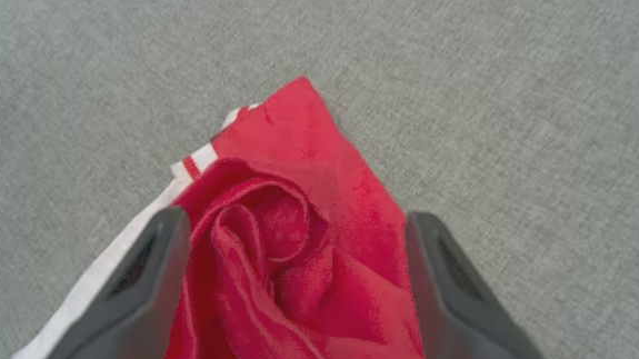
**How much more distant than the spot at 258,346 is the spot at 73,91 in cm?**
12.0 cm.

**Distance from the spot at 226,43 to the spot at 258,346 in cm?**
14.7 cm.

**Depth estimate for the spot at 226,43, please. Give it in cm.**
23.9 cm.

